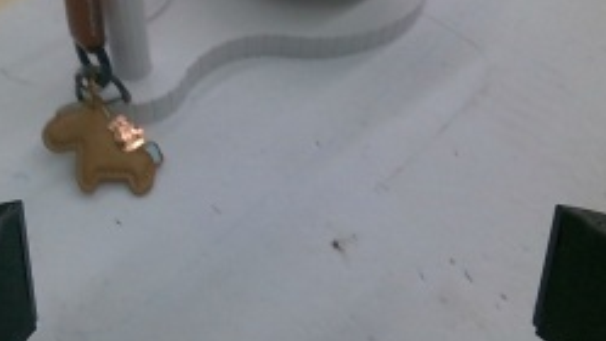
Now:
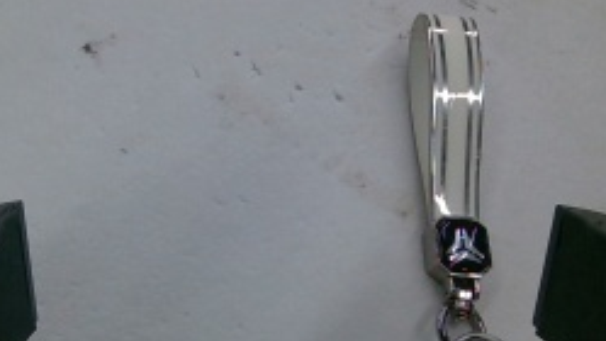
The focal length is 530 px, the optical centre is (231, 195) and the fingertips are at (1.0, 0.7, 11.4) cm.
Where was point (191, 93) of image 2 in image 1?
[419, 294]
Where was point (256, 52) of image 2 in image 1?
[467, 261]
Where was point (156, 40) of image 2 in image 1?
[388, 242]
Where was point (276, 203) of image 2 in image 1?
out of view
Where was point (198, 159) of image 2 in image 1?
out of view
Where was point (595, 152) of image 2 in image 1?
out of view
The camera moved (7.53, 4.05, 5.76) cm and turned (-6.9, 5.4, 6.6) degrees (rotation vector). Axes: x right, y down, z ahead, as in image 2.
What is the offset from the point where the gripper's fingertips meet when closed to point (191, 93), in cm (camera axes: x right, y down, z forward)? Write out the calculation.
Match in image 1: (419, 294)
Lens distortion: small
Without the rotation = (419, 294) rotated by (6.9, -5.4, -6.6) degrees = (369, 209)
Parallax in x = 369 - 191 = 178 px
Pixels from centre = 369 - 231 = 138 px
Depth = (focal length * move right - pixels from centre * move ahead) / parallax = (530 * 7.53 - 138 * 5.76) / 178 = (3990.9 - 794.88) / 178 = 3196.02 / 178 = 18.0 cm
Right of the camera = (x - centre x) * depth / focal length = (191 - 231) * 18.0 / 530 = -1.4 cm
Down from the camera = (y - centre y) * depth / focal length = (93 - 195) * 18.0 / 530 = -3.5 cm
From the fingertips = (right, down, depth) - fingertips = (-1.4, -3.5, 18.0) - (1.0, 0.7, 11.4) = (-2.4, -4.2, 6.6) cm
Would the fingertips close on that exact spot? no
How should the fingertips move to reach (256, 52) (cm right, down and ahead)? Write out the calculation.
Match in image 1: (467, 261)
Lens distortion: small
Without the rotation = (467, 261) rotated by (6.9, -5.4, -6.6) degrees = (411, 172)
Parallax in x = 411 - 256 = 155 px
Pixels from centre = 411 - 231 = 180 px
Depth = (focal length * move right - pixels from centre * move ahead) / parallax = (530 * 7.53 - 180 * 5.76) / 155 = (3990.9 - 1036.8) / 155 = 2954.1 / 155 = 19.1 cm
Right of the camera = (x - centre x) * depth / focal length = (256 - 231) * 19.1 / 530 = 0.9 cm
Down from the camera = (y - centre y) * depth / focal length = (52 - 195) * 19.1 / 530 = -5.2 cm
From the fingertips = (right, down, depth) - fingertips = (0.9, -5.2, 19.1) - (1.0, 0.7, 11.4) = (-0.1, -5.9, 7.7) cm
Would the fingertips close on that exact spot? no
